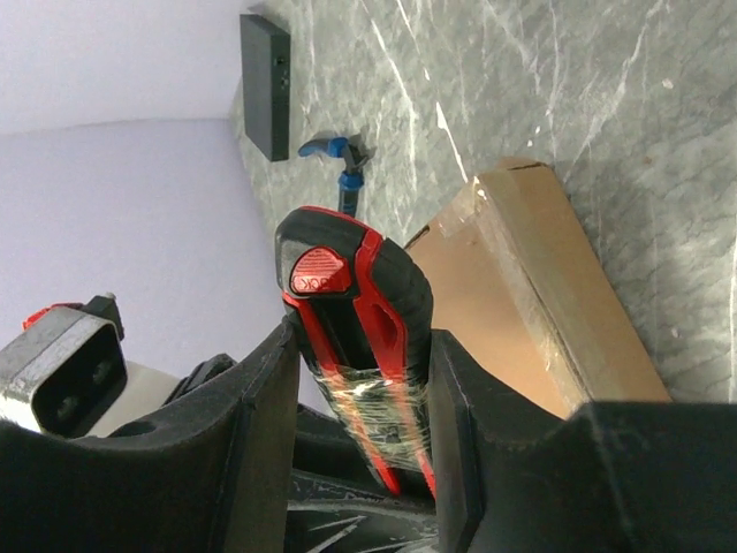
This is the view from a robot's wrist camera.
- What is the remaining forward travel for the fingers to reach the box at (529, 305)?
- The box at (529, 305): 8.1 centimeters.
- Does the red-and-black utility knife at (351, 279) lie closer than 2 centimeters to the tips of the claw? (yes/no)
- no
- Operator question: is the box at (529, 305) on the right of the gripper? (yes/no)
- yes
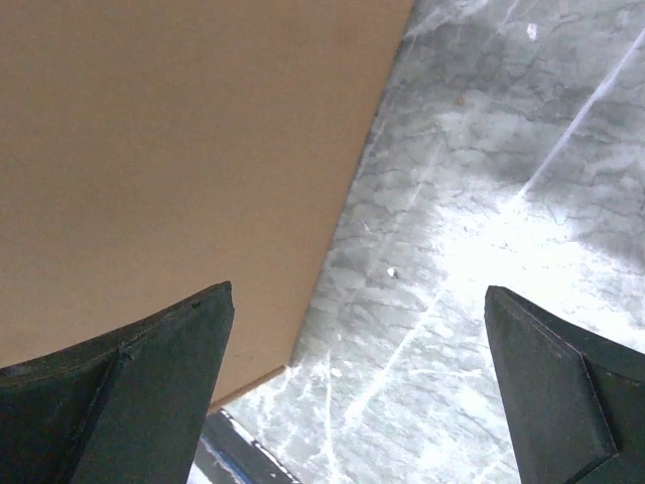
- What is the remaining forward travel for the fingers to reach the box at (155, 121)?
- The box at (155, 121): 3.2 centimeters.
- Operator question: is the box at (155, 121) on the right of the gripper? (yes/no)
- no
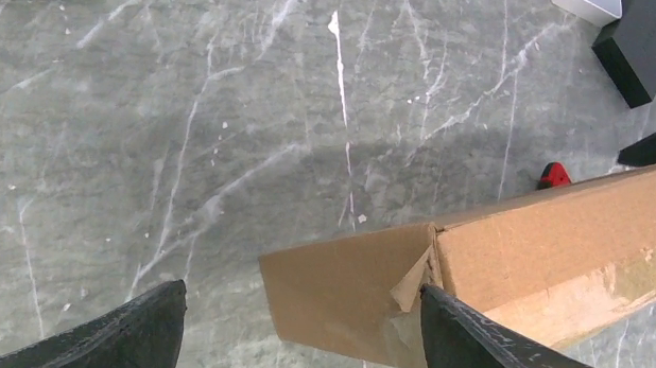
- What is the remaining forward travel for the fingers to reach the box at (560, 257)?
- The box at (560, 257): 3.7 centimeters.
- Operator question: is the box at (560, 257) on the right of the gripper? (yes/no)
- yes
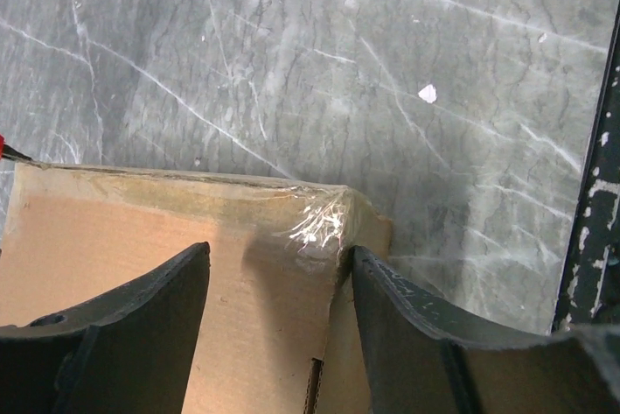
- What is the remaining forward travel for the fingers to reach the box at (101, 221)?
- The box at (101, 221): 4.5 centimeters.
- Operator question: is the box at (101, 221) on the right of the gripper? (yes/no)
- no
